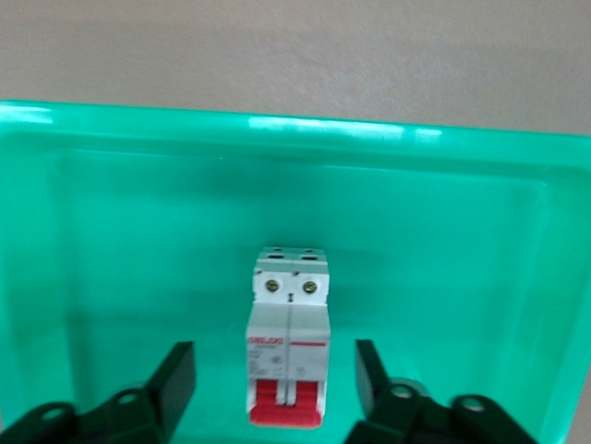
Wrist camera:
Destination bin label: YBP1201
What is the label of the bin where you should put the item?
YBP1201
What's the distance to the breaker at x=287, y=337 from the camera position?
0.152 m
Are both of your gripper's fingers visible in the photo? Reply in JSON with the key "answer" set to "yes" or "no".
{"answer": "yes"}
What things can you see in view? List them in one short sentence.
I can see a white and red circuit breaker, a green tray, a greyish-beige surface and two black gripper fingers.
From this vantage point, how far off is the point at x=163, y=104?
0.189 m
Compute the depth of the point at x=30, y=162 in camera coordinates.
0.188 m
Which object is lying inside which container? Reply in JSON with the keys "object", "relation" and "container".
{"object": "circuit breaker", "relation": "in", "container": "green tray"}
